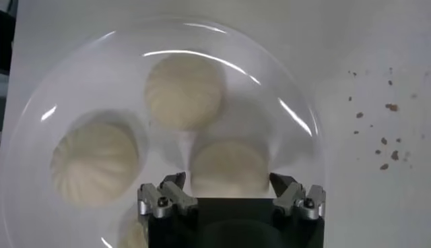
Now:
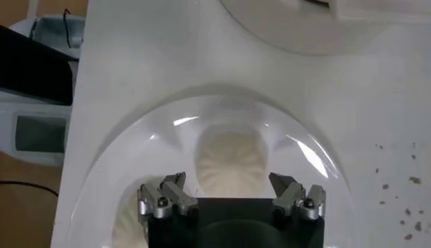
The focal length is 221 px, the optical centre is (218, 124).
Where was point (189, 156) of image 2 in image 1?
[142, 87]
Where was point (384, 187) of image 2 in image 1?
[358, 116]
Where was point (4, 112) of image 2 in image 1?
out of view
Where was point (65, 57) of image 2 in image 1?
hidden
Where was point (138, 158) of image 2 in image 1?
[86, 91]
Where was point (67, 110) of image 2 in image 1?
hidden
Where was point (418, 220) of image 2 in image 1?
[395, 148]
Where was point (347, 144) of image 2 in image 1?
[317, 72]
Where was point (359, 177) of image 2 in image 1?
[331, 106]
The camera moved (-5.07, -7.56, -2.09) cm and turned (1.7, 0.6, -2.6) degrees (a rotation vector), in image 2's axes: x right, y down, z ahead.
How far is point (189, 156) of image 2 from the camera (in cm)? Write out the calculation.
Same point in image 1: (142, 87)
Lens distortion: small
With the camera's turn undone = (142, 87) rotated by (-1.7, -0.6, 2.6) degrees = (141, 90)
Shift in y = 90 - 156 = -66 px
Pixels from centre = 90 - 124 = -34 px
Depth = (focal length * move down - pixels from centre * move ahead) / shift = (221 * (-7.56) - (-34) * (-2.09)) / (-66) = (-1670.76 - 71.06) / (-66) = -1741.82 / (-66) = 26.4 cm
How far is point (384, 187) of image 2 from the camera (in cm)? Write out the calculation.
Same point in image 1: (358, 116)
Lens distortion: small
With the camera's turn undone = (358, 116) rotated by (-1.7, -0.6, 2.6) degrees = (355, 129)
Shift in y = 129 - 187 = -58 px
Pixels from centre = 129 - 124 = 5 px
Depth = (focal length * move down - pixels from centre * move ahead) / shift = (221 * (-7.56) - 5 * (-2.09)) / (-58) = (-1670.76 - (-10.45)) / (-58) = -1660.31 / (-58) = 28.6 cm
